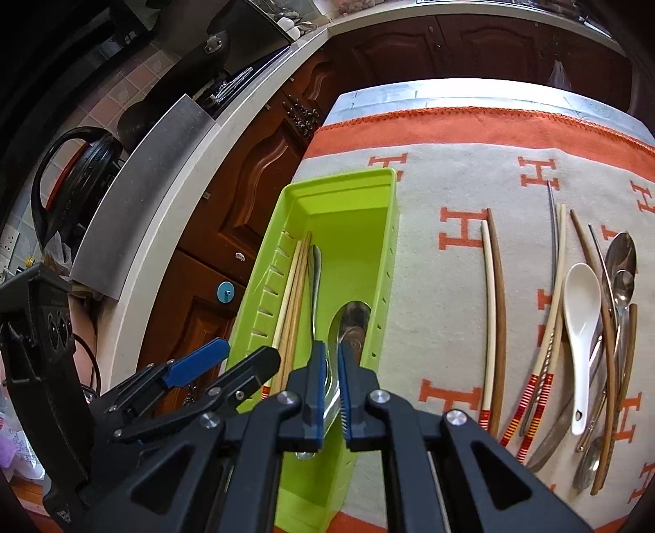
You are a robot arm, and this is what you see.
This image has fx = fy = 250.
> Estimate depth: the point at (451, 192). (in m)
About 0.207 meters.
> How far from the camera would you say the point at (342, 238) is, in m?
About 0.240 meters.
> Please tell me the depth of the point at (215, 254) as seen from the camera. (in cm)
About 37.6 centimeters.
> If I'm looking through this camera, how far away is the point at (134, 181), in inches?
About 10.2 inches.
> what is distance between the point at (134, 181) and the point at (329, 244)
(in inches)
About 12.0 inches.
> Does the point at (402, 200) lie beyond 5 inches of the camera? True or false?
True.
